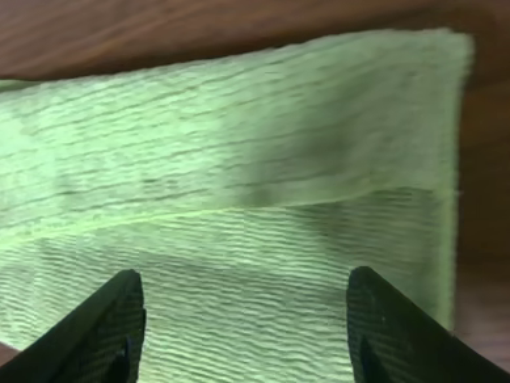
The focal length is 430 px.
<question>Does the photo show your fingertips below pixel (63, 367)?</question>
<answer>No.</answer>
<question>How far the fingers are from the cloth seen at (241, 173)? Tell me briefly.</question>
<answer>The cloth seen at (241, 173) sits 58mm from the gripper's fingertips.</answer>
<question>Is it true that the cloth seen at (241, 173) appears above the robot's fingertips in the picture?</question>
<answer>Yes.</answer>
